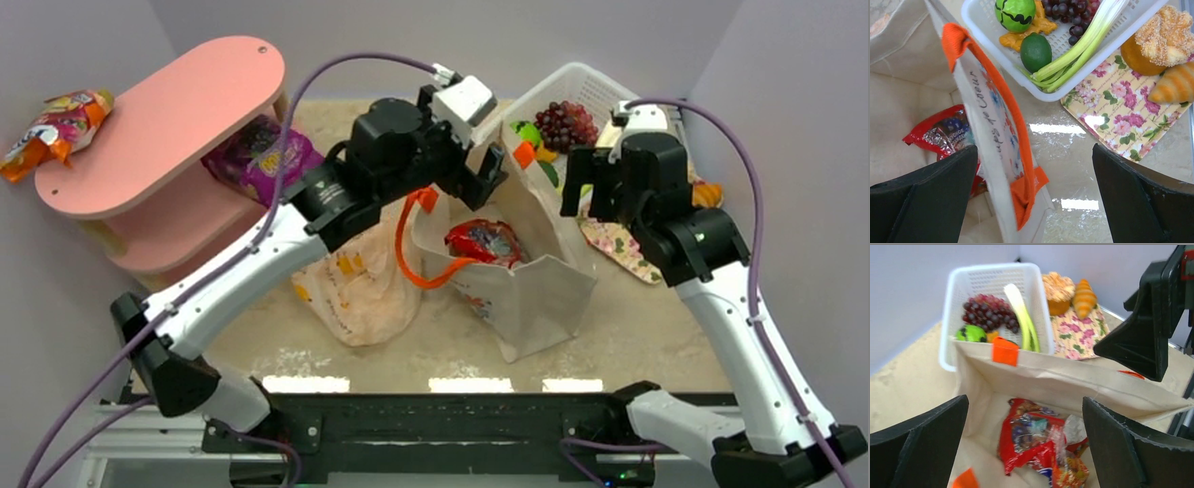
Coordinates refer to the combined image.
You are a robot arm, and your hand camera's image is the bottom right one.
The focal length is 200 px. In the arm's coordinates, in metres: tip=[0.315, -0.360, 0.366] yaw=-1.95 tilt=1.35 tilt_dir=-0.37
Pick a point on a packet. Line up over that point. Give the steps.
Packet: pixel (1032, 442)
Spot straight below the gripper: (1032, 445)
Gap right in the picture ≈ -0.001 m
Gap up in the picture ≈ 0.005 m
Picture right, in the arm's axes = (cos(yaw), sin(yaw)) = (cos(-1.95), sin(-1.95)) = (-0.370, -0.929)
Picture up, in the arm's axes = (-sin(yaw), cos(yaw)) = (0.929, -0.370)
Move = gap right × picture right + gap up × picture up = -0.001 × (-0.370, -0.929) + 0.005 × (0.929, -0.370) = (0.005, -0.001) m
Target = tip + move = (0.315, -0.360) + (0.005, -0.001) = (0.320, -0.361) m
Length of the move = √(0.005² + (-0.001)²) = 0.005 m
Already lined up (within 0.02 m)? 0.005 < 0.02, so yes
